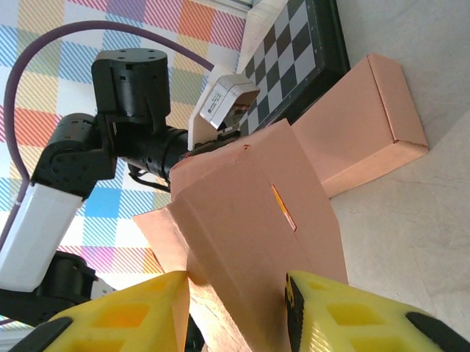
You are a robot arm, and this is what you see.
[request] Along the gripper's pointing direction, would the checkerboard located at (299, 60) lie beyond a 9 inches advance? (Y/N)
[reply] Y
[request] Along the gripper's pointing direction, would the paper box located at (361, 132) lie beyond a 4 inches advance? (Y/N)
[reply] Y
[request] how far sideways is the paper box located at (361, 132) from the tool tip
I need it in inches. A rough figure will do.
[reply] 5 inches right
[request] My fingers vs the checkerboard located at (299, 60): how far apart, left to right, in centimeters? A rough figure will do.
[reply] 9 centimeters right
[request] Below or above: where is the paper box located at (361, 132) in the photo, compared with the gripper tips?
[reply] above
